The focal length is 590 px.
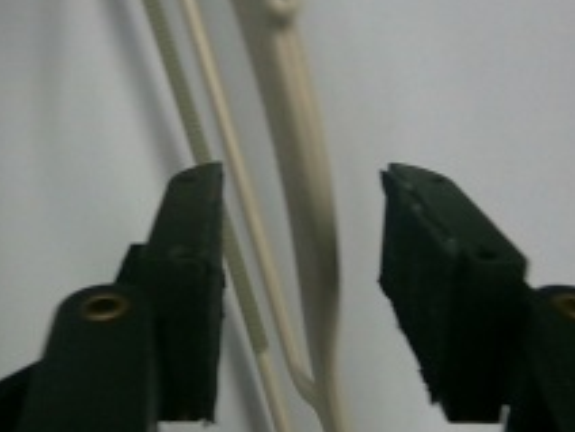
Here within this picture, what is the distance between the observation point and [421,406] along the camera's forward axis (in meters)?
0.236

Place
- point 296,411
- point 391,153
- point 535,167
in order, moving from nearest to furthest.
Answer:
point 296,411 < point 391,153 < point 535,167

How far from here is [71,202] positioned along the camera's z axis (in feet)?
0.666

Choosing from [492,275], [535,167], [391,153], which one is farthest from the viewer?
[535,167]

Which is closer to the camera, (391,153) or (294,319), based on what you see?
(294,319)

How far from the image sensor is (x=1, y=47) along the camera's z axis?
0.664 ft

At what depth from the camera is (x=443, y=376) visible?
0.270 feet

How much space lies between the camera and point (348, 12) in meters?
0.255

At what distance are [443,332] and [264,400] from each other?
147mm

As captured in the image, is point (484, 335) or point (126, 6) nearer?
point (484, 335)

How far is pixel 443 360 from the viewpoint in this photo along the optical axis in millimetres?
81

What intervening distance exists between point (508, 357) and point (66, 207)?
16.4 centimetres

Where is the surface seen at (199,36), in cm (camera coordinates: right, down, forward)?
(-3.5, -7.1, 22.7)

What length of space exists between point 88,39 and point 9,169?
57mm

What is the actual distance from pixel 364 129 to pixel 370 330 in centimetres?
8.2

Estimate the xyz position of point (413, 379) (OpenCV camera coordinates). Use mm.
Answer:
(49, 63, 237)

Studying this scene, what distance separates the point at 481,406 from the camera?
0.273 feet

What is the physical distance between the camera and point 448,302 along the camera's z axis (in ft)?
0.259

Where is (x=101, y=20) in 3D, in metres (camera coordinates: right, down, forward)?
(-0.071, -0.075, 0.217)

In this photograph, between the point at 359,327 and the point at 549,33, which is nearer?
the point at 359,327

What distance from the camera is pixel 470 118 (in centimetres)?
26.8

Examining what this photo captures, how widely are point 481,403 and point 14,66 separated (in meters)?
0.190
